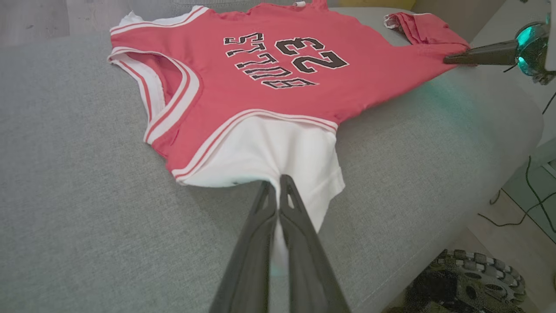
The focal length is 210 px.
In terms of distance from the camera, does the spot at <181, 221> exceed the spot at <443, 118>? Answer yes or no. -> No.
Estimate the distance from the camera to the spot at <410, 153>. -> 26.7 cm.
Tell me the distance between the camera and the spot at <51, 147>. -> 18.5 cm.
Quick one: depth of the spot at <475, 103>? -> 36.2 cm.
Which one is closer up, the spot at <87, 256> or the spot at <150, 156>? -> The spot at <87, 256>.
